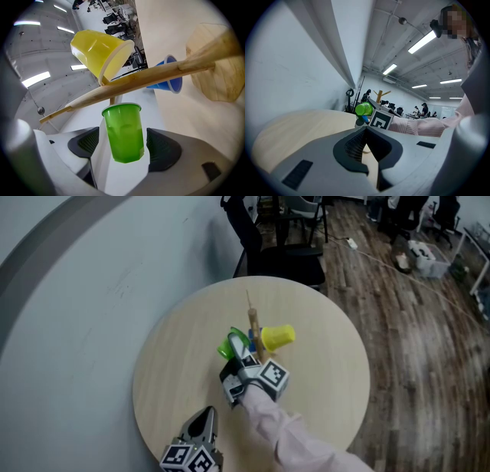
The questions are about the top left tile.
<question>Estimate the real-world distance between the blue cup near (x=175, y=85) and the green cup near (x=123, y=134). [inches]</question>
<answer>~4 in</answer>
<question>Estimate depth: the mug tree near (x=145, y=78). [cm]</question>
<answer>~6 cm</answer>
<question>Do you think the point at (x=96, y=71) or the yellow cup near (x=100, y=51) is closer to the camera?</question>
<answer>the yellow cup near (x=100, y=51)</answer>
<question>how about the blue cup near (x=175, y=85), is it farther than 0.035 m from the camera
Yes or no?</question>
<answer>yes</answer>
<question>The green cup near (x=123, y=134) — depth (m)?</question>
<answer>~0.06 m</answer>
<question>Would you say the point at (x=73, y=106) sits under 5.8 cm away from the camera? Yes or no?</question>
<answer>no</answer>
